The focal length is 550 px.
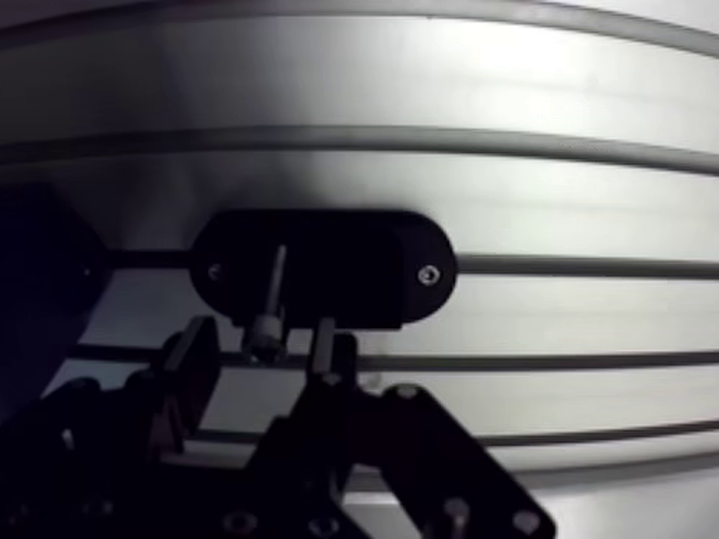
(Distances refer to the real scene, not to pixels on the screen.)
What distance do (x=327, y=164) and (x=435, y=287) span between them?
0.06 meters

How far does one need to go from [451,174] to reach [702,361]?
6.76 inches

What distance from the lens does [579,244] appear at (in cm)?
21.3

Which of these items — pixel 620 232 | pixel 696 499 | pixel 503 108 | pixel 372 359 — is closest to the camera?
pixel 503 108

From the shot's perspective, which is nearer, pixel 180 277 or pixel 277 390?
pixel 180 277

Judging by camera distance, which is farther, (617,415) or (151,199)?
(617,415)

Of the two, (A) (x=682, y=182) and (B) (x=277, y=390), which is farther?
(B) (x=277, y=390)

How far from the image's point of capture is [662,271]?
0.22m

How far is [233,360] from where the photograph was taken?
0.797 feet

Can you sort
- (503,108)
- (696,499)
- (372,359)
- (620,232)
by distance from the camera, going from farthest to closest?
(696,499), (372,359), (620,232), (503,108)

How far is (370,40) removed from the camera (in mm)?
179

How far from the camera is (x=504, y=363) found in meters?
0.24

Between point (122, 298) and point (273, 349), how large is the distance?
9.9cm

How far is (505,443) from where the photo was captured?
0.27 metres

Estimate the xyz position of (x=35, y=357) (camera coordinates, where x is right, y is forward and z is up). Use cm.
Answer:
(-12.9, 18.9, -3.4)

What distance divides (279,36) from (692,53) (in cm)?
15.7

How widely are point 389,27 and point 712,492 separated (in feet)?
1.05

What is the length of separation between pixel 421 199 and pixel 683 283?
0.13 metres

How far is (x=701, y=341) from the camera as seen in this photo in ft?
0.77

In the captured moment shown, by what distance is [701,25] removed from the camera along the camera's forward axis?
168 mm

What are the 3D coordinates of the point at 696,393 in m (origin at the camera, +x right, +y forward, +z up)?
(0.181, 0.250, -0.066)

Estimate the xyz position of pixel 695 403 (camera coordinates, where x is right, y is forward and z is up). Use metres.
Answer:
(0.183, 0.253, -0.072)

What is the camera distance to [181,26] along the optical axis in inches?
6.93
